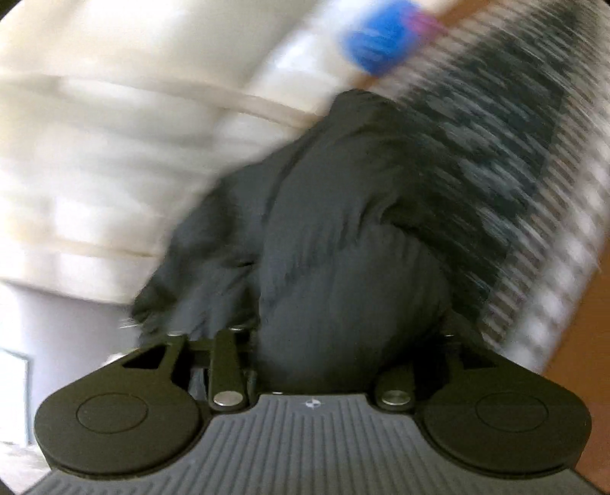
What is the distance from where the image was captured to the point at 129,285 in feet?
3.069

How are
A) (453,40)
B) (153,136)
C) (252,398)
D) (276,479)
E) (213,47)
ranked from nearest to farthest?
(276,479)
(252,398)
(453,40)
(213,47)
(153,136)

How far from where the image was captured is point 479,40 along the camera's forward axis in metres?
0.213

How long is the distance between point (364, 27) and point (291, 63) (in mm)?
134

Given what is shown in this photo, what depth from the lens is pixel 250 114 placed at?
462mm

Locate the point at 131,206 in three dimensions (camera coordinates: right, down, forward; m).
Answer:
(-0.445, -0.117, 0.601)

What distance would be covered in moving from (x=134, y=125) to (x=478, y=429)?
0.594 metres

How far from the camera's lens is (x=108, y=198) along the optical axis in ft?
1.829

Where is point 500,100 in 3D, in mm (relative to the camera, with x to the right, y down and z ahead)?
(183, -145, 193)

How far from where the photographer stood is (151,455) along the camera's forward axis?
0.036 meters

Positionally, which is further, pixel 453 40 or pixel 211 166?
pixel 211 166

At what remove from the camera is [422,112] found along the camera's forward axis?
0.268 metres

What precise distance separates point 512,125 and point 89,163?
721 mm

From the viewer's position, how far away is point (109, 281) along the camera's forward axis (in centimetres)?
88.6

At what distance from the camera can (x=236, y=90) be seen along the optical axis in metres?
0.412

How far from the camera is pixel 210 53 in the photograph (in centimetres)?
34.0

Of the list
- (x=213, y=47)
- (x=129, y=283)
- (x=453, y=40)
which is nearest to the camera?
(x=453, y=40)

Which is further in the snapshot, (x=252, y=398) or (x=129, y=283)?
(x=129, y=283)

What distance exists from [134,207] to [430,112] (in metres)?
0.671

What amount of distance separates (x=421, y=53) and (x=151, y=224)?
721 millimetres

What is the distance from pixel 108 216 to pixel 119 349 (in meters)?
0.715

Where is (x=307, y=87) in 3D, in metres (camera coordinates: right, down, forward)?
(-0.001, -0.287, 0.430)

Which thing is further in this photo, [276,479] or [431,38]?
[431,38]
